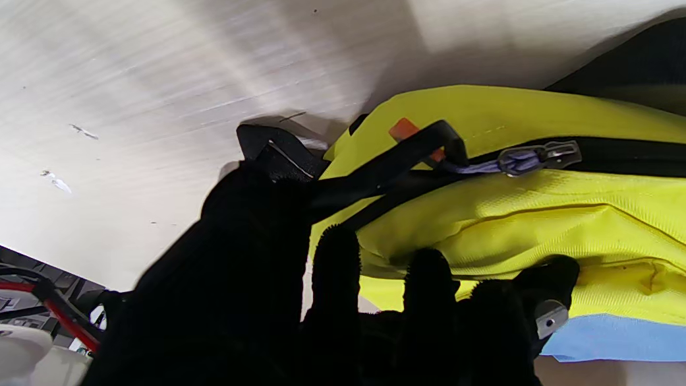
Estimate depth: the yellow fabric at (591, 219).

Approx. 15.5 cm

Estimate depth: the spot at (101, 161).

Approx. 34.3 cm

Estimate depth: the black strap at (387, 165).

Approx. 12.1 cm

